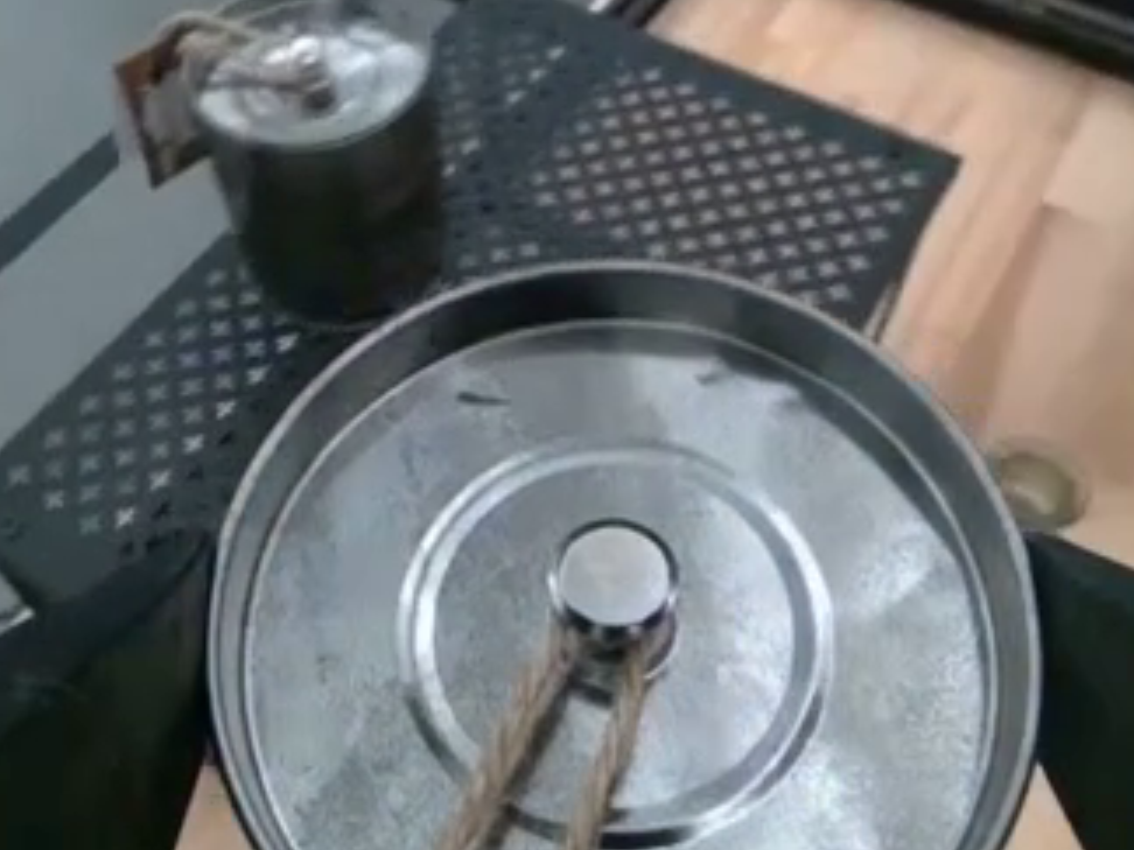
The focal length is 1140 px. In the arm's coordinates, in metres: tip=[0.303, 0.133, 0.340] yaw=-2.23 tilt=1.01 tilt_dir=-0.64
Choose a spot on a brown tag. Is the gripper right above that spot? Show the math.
Brown tag: at (155, 131)
Going straight down, the gripper lands at: (624, 596)
Gap right in the picture ≈ -0.131 m
Gap up in the picture ≈ 0.236 m
Picture right, in the arm's axes = (cos(yaw), sin(yaw)) = (cos(-2.23), sin(-2.23)) = (-0.612, -0.790)
Picture up, in the arm's axes = (-sin(yaw), cos(yaw)) = (0.790, -0.612)
Move = gap right × picture right + gap up × picture up = -0.131 × (-0.612, -0.790) + 0.236 × (0.790, -0.612) = (0.267, -0.041) m
Target = tip + move = (0.303, 0.133) + (0.267, -0.041) = (0.570, 0.092) m
Length of the move = √(0.267² + (-0.041)²) = 0.270 m
Lined up (within 0.02 m)? 0.270 ≥ 0.02, so no
